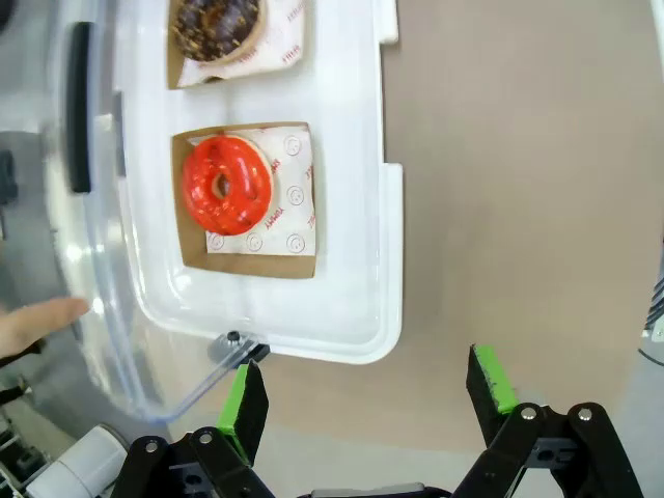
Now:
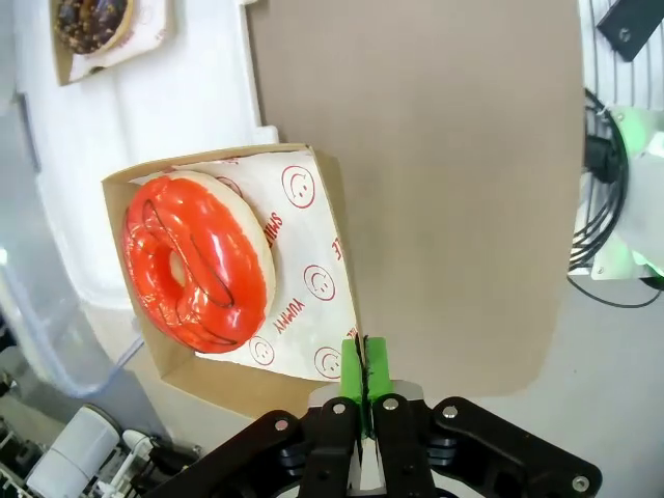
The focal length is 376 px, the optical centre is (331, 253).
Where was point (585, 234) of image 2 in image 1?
[652, 298]
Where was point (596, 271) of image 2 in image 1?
[656, 334]
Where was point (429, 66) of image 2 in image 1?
[545, 125]
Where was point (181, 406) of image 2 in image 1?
hidden
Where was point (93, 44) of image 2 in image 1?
[215, 52]
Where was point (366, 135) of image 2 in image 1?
[484, 184]
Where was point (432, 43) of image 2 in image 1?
[549, 103]
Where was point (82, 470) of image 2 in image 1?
[86, 487]
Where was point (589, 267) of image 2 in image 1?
[650, 329]
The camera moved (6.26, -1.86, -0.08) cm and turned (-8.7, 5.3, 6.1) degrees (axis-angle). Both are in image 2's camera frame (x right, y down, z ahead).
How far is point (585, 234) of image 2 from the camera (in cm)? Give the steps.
In image 1: (652, 298)
Lens distortion: too large to triangulate
Depth ≈ 38.6 cm
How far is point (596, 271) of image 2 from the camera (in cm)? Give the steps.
In image 1: (656, 334)
Lens distortion: too large to triangulate
Depth ≈ 42.4 cm
